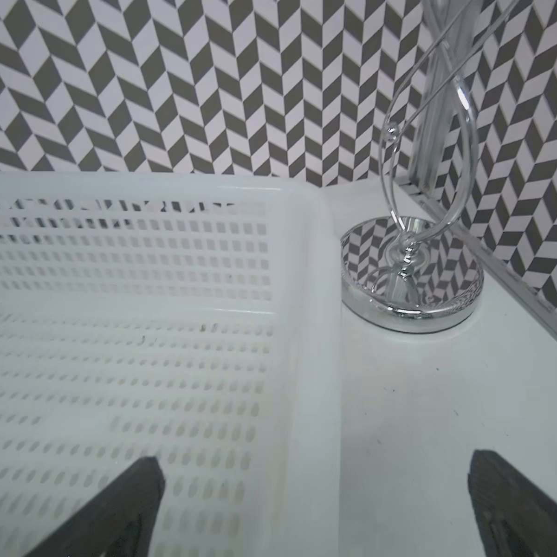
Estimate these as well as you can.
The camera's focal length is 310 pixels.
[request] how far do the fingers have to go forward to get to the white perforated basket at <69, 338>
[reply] 15.9 cm.
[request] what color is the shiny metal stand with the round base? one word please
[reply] silver
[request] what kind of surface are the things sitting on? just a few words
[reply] a plain white tabletop
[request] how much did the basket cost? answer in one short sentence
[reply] i can't tell its price from the photo.
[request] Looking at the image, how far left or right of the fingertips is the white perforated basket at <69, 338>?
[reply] That's 19.5 cm left.
